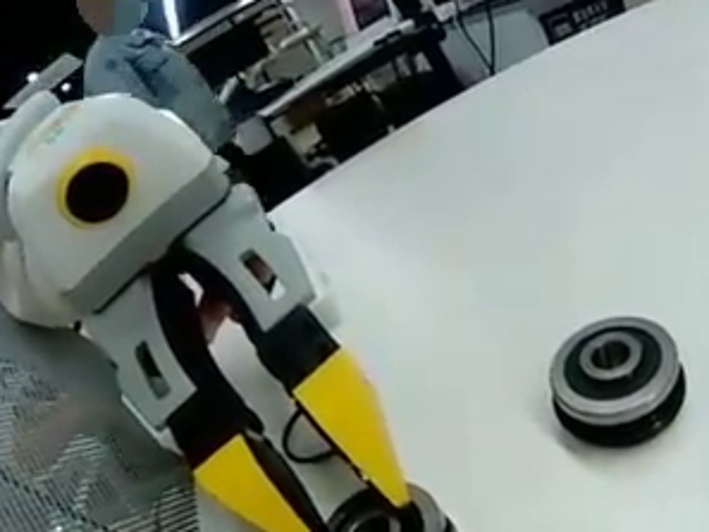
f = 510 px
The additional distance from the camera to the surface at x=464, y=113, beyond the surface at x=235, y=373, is 10 inches.
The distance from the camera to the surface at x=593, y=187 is 10 inches.
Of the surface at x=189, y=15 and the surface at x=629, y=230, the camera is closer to the surface at x=629, y=230.
